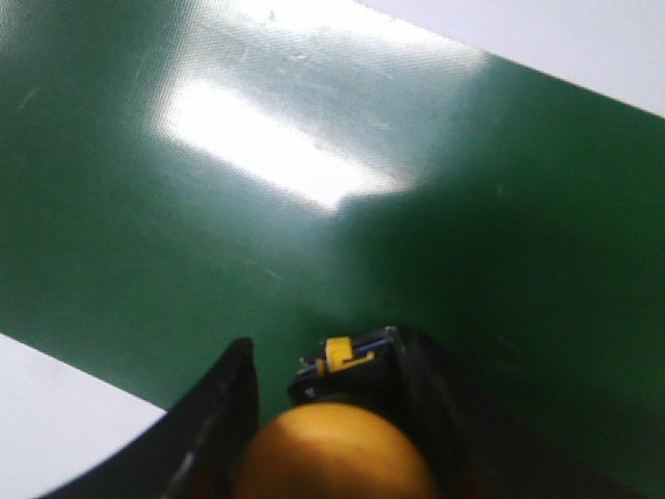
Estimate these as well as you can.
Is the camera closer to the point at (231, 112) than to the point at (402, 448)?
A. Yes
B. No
B.
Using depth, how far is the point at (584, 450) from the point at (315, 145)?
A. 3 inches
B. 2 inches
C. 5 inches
C.
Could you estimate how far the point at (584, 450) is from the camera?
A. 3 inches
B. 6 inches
B.
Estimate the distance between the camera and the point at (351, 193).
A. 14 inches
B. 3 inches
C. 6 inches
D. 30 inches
C.
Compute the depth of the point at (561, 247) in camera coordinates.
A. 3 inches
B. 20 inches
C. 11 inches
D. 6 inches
D.
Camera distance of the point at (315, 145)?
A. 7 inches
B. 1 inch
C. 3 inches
A.
